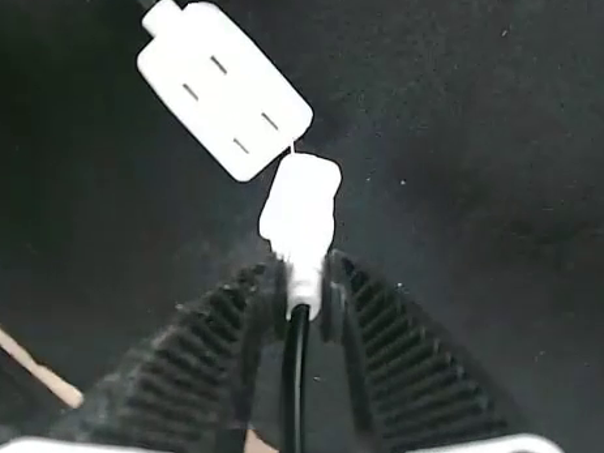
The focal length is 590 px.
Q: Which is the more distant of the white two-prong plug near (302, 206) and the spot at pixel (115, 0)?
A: the spot at pixel (115, 0)
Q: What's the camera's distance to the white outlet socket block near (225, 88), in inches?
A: 6.9 in
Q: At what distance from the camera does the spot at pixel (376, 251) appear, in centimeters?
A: 21.2 cm
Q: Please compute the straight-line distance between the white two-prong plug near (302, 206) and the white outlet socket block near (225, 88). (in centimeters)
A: 5.5 cm
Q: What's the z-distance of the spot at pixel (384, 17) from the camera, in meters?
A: 0.178 m
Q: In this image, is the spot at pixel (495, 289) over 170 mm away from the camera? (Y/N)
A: Y
